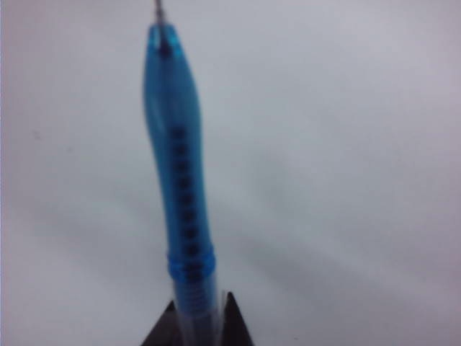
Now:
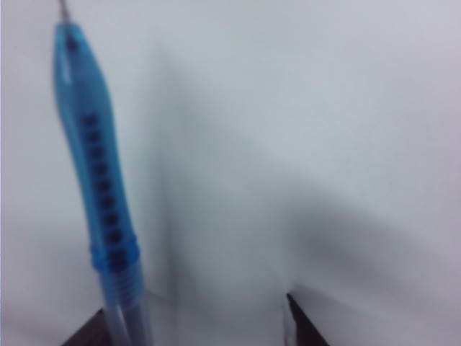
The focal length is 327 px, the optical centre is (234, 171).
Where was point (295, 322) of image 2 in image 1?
on the gripper
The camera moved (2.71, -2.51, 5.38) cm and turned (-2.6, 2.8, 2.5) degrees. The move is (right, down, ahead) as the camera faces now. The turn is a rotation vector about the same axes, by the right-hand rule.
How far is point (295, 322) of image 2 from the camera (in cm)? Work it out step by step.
Match in image 1: it moves with the camera, so can't triangulate
Estimated depth ~ 8.7 cm
